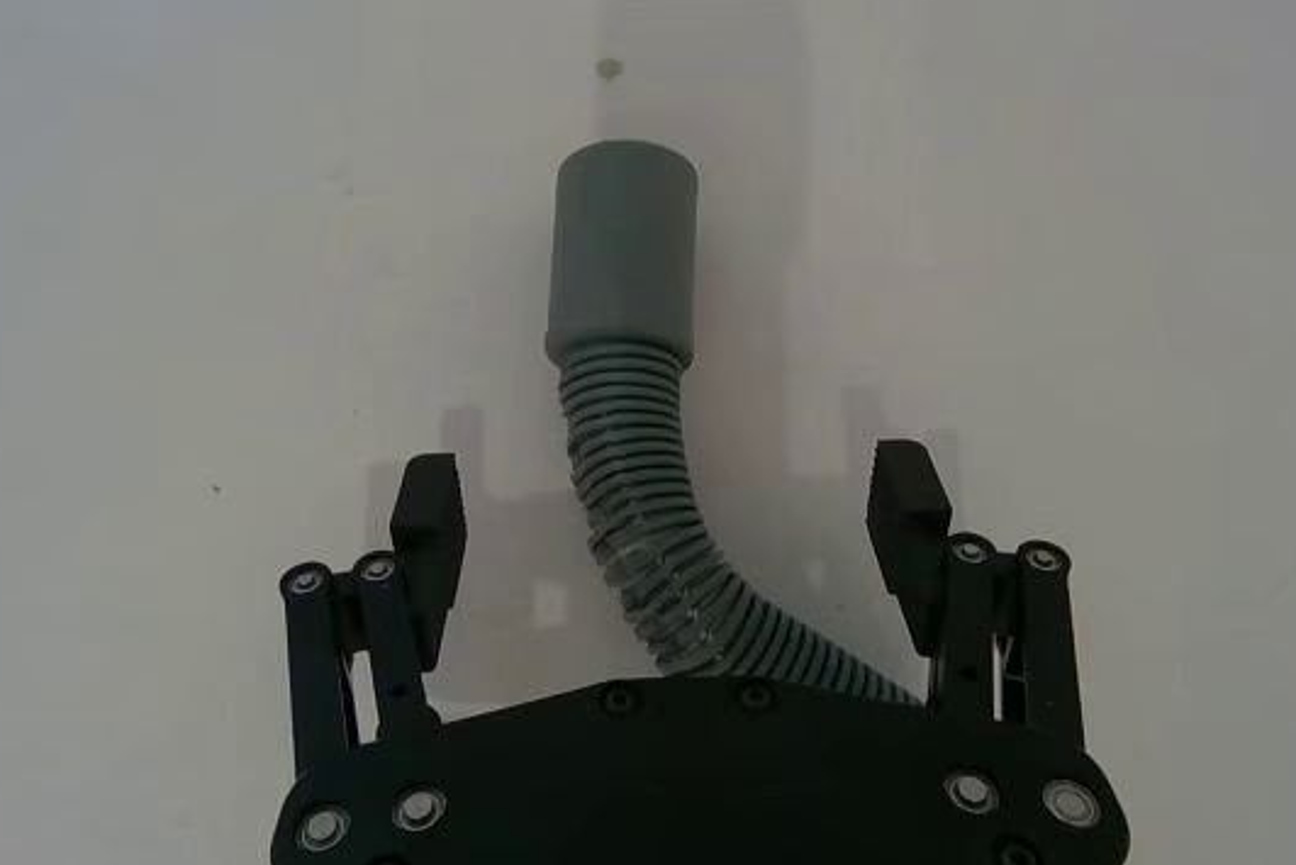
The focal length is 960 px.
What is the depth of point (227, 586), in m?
0.191
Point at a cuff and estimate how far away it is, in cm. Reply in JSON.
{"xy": [619, 254], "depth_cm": 17.4}
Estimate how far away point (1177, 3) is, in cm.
22.5
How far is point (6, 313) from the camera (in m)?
0.203
